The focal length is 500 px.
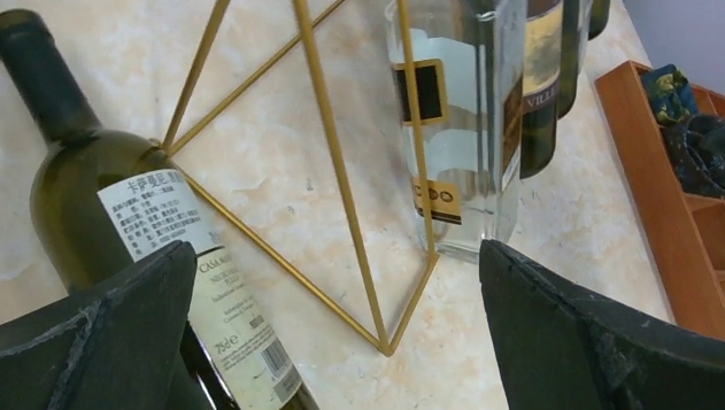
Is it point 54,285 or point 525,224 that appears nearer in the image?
point 54,285

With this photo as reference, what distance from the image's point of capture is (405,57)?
27.1 cm

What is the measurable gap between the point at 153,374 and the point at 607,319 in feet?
0.322

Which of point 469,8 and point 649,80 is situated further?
point 649,80

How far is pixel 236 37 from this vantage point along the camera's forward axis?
1.219 feet

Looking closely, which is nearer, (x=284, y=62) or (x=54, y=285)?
(x=54, y=285)

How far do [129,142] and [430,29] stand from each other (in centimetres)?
16.5

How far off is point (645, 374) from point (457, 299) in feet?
1.077

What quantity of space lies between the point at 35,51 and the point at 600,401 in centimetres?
28.4

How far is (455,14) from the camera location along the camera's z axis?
10.17 inches

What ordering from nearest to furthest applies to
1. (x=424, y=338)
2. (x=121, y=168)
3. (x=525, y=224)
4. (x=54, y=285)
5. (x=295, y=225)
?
(x=121, y=168) < (x=54, y=285) < (x=295, y=225) < (x=424, y=338) < (x=525, y=224)

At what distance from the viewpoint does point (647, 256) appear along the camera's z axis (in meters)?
0.554

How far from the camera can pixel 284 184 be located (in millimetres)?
350

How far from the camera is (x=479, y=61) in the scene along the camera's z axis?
269mm

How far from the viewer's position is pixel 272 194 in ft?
1.120

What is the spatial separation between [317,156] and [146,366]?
0.892 feet

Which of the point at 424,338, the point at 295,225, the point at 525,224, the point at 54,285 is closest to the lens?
the point at 54,285

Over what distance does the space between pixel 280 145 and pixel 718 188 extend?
48.4 centimetres

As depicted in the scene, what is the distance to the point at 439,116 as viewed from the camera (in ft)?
0.962

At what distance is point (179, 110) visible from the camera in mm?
256

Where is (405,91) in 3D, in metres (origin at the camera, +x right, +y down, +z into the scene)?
(0.025, -0.067, 0.292)

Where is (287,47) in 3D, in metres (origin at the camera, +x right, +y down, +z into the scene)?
(-0.060, -0.125, 0.388)

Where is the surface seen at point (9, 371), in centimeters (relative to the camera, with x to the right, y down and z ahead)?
(-4.7, 2.2, 6.4)
